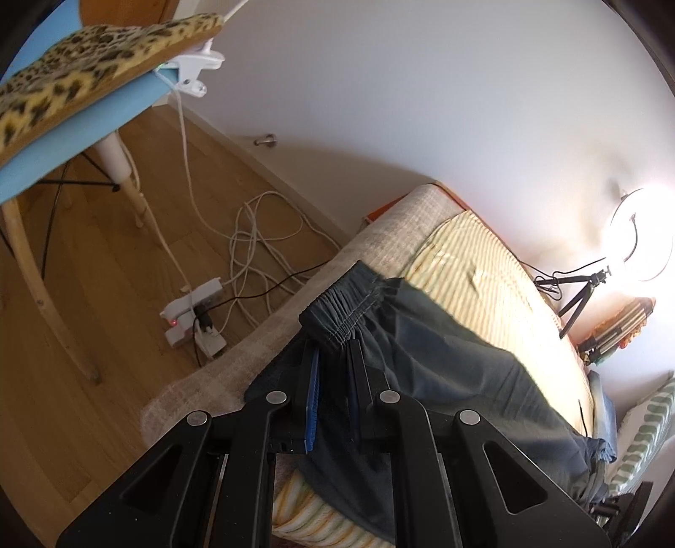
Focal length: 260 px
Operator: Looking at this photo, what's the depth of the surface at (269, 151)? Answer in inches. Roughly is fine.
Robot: ~29 inches.
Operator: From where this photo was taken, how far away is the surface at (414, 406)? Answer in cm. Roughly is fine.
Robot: ~7 centimeters.
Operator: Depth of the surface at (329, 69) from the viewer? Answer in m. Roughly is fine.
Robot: ~0.51 meters.
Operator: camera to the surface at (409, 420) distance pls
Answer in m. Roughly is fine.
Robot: ~0.07 meters.
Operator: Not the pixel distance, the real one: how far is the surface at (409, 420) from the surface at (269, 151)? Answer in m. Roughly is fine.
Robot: ~0.85 meters.
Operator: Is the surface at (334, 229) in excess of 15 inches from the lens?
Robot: Yep.
